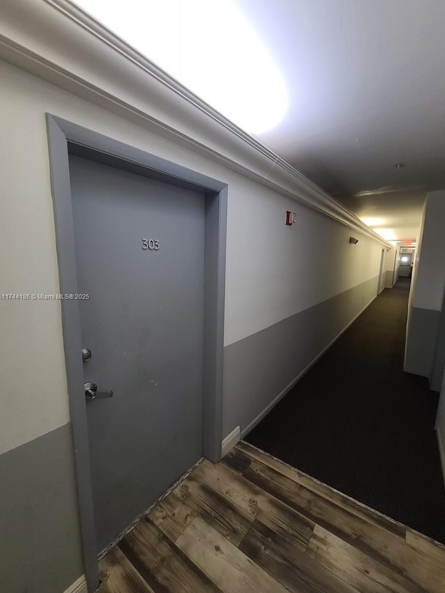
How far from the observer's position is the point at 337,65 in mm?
1043

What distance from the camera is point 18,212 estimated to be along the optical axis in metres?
0.79

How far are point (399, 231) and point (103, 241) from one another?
28.7ft

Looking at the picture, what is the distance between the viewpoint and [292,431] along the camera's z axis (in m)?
2.31

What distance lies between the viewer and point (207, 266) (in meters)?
1.68

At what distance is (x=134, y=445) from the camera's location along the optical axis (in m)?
1.42

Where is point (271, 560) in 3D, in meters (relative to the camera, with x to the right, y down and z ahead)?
(0.26, 1.40, 1.28)

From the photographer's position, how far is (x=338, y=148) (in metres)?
1.86

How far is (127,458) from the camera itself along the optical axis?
1387mm

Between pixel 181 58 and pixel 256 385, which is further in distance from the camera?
pixel 256 385

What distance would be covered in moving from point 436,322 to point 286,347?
7.01 feet

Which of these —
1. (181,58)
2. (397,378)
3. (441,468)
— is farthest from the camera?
(397,378)

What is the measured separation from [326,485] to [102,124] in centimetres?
250

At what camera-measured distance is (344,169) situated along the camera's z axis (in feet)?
7.59

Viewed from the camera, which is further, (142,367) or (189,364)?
(189,364)

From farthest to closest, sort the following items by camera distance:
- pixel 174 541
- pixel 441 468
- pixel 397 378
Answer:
pixel 397 378 > pixel 441 468 > pixel 174 541

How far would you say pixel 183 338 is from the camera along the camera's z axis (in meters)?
1.64

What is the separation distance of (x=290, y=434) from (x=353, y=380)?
1540 millimetres

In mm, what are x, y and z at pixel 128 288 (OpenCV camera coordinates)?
(-489, -40, 1274)

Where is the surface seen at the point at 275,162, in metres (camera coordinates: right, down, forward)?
(0.39, -0.98, 1.79)

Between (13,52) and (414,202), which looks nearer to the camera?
(13,52)

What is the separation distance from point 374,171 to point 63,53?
2.56 m

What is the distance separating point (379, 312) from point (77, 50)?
825cm
